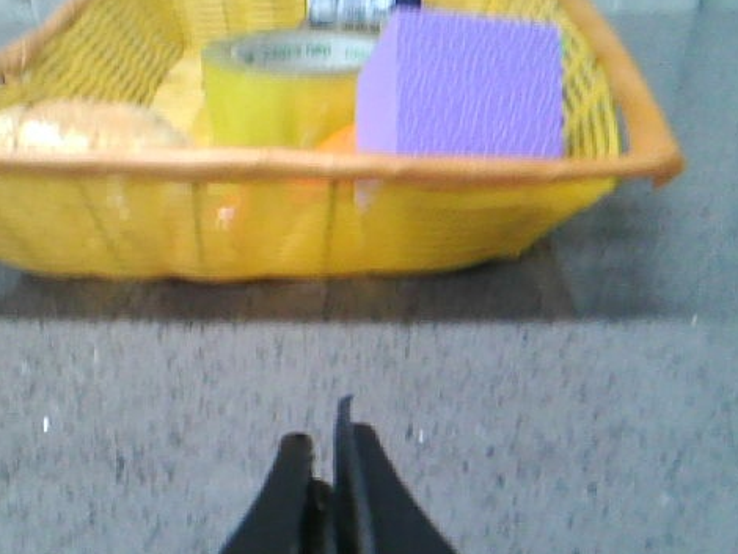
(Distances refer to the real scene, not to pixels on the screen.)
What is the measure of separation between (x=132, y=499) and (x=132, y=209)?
0.10 meters

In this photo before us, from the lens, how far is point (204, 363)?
0.26m

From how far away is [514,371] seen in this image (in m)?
0.26

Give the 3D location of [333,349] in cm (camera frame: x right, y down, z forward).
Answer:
(-1.2, 2.5, 26.7)

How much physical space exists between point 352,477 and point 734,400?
185 mm

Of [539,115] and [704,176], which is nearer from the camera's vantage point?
[539,115]

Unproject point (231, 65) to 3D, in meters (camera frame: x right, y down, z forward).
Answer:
(-0.065, -0.100, 0.364)

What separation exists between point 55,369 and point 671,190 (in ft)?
0.93

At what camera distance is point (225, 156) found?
9.58 inches

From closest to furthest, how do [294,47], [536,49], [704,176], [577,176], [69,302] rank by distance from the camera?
1. [577,176]
2. [536,49]
3. [69,302]
4. [704,176]
5. [294,47]

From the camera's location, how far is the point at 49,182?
25.1 cm

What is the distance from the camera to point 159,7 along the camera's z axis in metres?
0.55

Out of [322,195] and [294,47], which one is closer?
[322,195]

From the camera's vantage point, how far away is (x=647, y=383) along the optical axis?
250 mm

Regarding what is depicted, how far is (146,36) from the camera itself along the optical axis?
0.52 m

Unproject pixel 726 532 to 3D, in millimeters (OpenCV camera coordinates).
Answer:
(88, 63, 199)

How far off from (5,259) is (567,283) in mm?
219

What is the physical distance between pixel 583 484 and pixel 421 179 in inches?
3.96

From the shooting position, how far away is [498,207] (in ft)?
0.87

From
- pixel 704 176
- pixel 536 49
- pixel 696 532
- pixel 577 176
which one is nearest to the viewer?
pixel 696 532

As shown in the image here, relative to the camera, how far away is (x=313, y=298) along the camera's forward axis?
0.29 m

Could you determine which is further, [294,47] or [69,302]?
[294,47]

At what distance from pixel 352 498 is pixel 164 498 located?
132 millimetres
